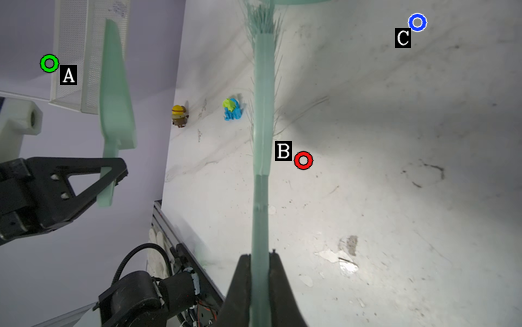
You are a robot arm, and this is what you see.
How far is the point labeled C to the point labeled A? about 61.5 cm
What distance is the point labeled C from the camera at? about 15.1 cm
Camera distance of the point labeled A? about 38.0 cm
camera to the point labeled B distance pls about 22.0 cm
